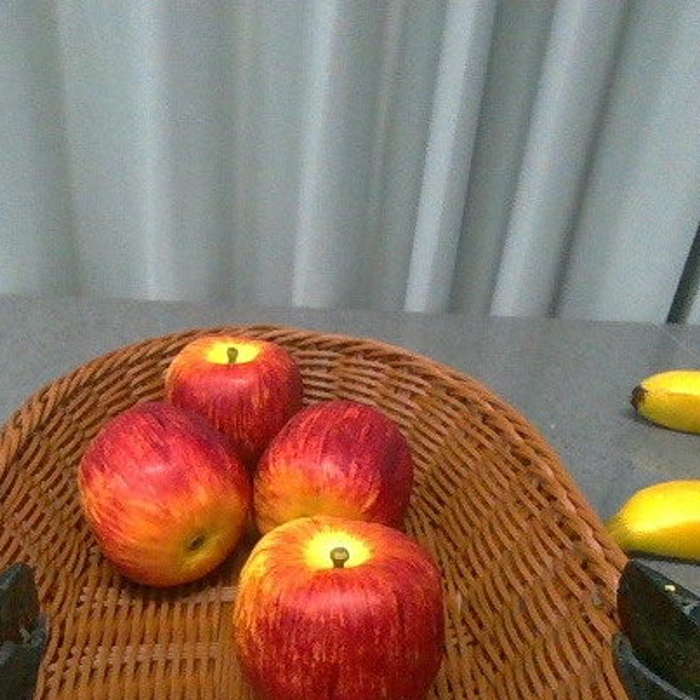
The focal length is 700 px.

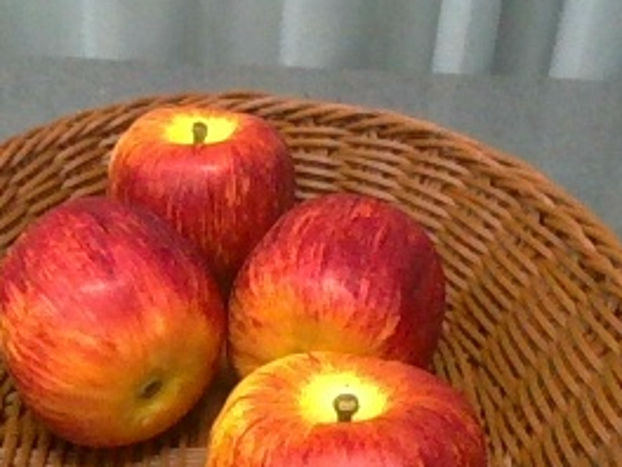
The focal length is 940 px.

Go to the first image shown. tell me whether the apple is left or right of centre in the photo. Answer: left
